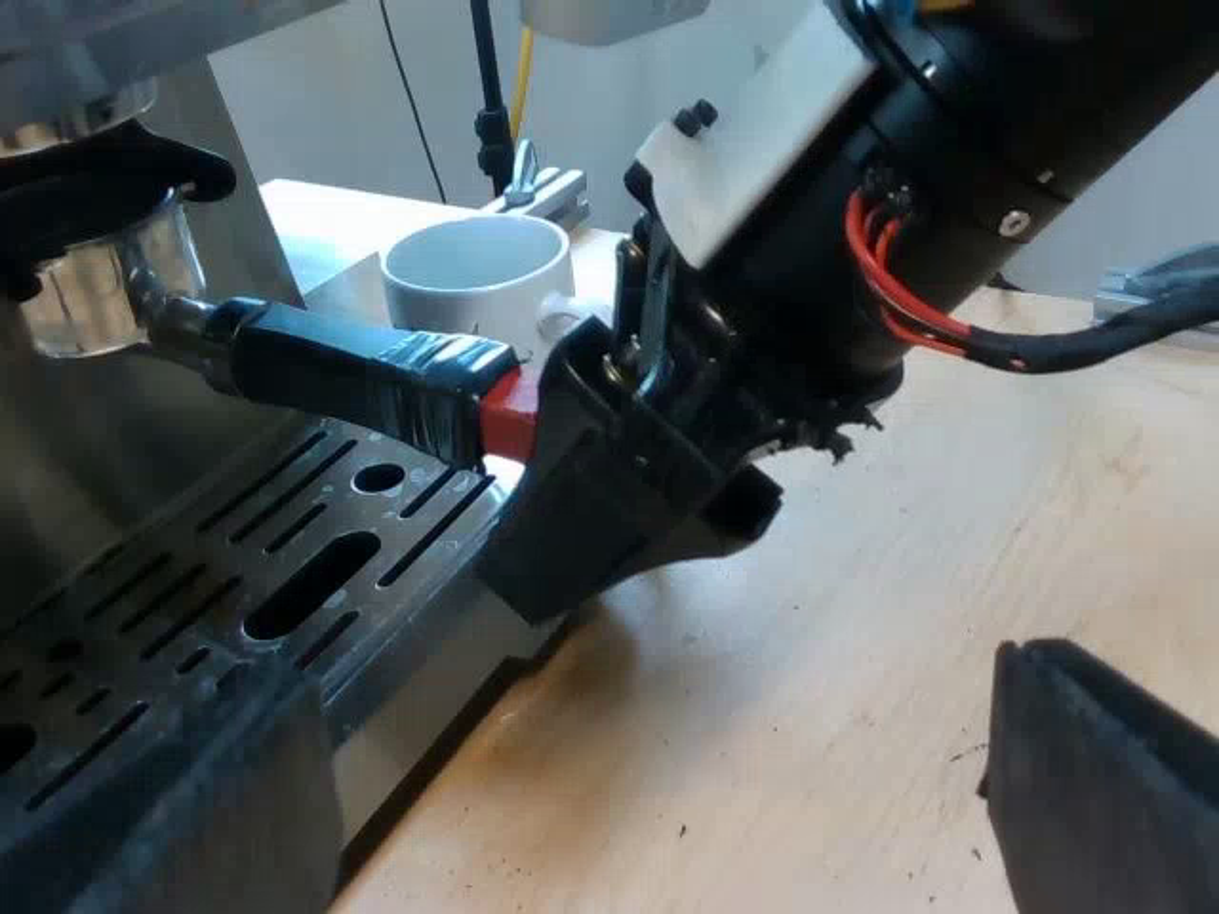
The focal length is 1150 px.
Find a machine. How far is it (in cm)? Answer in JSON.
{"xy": [113, 456], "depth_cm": 39.1}
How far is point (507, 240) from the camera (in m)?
0.521
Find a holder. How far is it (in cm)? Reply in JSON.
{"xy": [96, 284], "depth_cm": 29.0}
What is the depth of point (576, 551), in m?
0.277
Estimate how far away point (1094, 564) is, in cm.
43.7
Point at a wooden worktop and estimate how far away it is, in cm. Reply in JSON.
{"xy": [915, 610], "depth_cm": 42.3}
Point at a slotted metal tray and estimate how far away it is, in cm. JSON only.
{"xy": [284, 589], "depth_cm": 37.4}
